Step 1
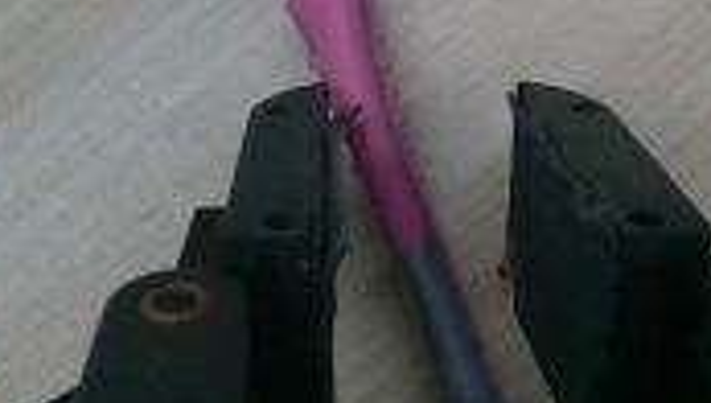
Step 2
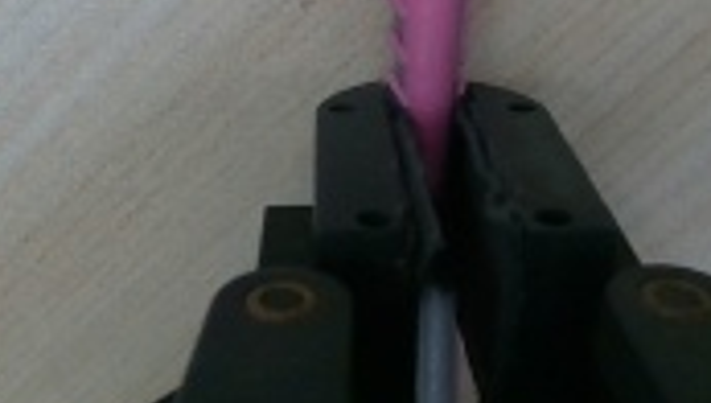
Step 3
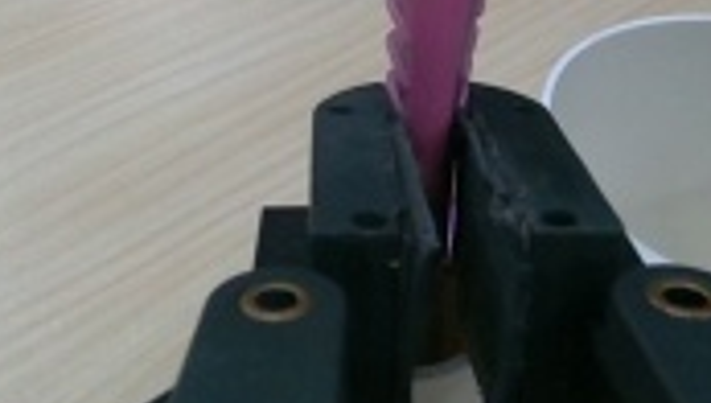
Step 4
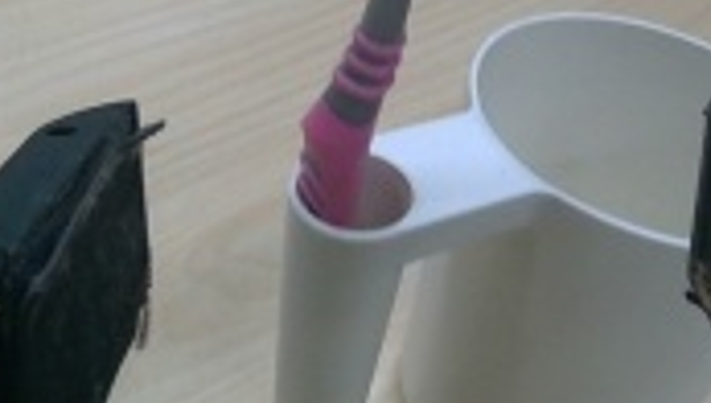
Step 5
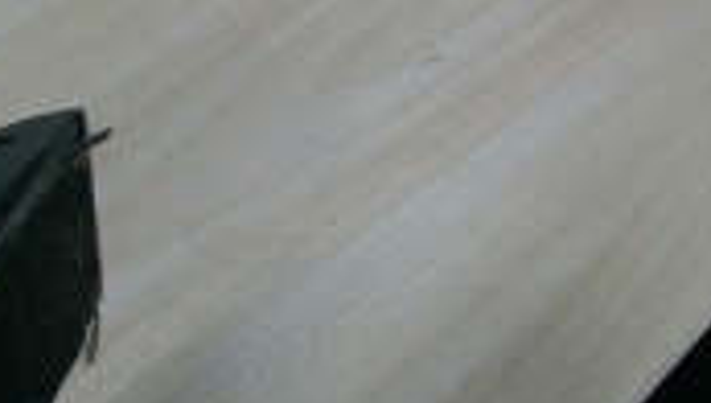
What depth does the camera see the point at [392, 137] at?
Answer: Approximately 14.1 cm
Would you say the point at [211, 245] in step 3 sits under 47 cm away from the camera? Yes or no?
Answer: Yes
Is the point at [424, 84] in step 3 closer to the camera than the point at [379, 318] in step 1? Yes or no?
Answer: Yes
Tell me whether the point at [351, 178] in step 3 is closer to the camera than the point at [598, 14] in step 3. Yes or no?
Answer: Yes
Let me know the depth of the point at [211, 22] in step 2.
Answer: Approximately 10.7 cm
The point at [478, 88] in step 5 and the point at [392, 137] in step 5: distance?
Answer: Approximately 1.8 cm
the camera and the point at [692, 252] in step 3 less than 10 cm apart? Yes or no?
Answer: No
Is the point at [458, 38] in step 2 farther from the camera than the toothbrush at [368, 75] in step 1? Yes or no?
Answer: No
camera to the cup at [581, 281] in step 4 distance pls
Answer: Approximately 16.4 cm
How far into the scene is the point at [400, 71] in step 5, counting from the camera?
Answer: Approximately 14.7 cm
